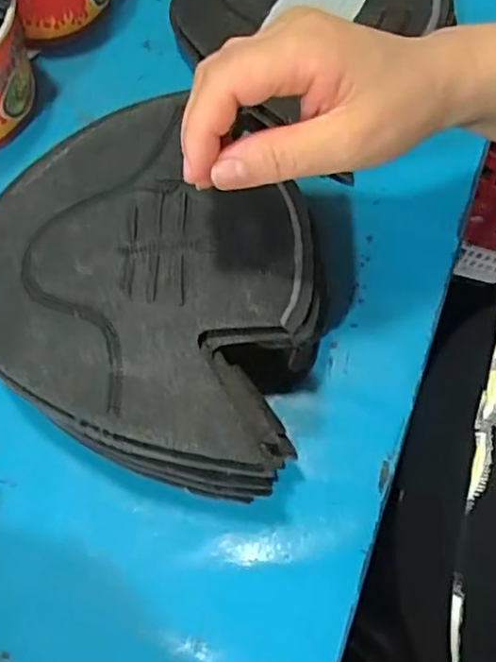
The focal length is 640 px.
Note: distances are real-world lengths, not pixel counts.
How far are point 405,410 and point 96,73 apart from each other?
30.7cm

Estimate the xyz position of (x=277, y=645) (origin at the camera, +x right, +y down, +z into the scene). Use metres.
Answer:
(0.013, 0.148, 0.330)

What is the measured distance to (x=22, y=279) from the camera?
1.068ft

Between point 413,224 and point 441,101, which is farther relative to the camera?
point 413,224

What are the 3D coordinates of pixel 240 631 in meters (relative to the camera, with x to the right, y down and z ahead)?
(-0.005, 0.143, 0.332)

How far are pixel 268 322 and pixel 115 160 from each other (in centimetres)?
12.7

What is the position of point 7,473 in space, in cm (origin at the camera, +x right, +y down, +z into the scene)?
(-13.1, 7.6, 35.1)

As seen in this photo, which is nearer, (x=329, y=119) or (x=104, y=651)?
(x=329, y=119)

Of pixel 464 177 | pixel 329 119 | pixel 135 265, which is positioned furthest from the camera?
pixel 464 177

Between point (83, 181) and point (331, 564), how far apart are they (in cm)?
23.5

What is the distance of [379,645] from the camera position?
1.315 ft

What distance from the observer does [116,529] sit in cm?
34.3

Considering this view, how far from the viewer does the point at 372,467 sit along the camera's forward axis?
353 millimetres

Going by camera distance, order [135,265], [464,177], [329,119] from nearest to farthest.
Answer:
[329,119]
[135,265]
[464,177]

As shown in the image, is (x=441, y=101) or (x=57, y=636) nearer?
(x=441, y=101)

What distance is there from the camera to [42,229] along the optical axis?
1.096 ft

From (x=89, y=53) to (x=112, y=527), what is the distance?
323 mm

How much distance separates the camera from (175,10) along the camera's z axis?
1.392 feet

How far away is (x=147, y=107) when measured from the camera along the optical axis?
0.353m

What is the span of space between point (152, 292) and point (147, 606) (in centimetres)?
15.5

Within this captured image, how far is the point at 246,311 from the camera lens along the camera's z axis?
1.026 ft

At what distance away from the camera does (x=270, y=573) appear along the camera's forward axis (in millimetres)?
339

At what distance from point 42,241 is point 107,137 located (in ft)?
0.231
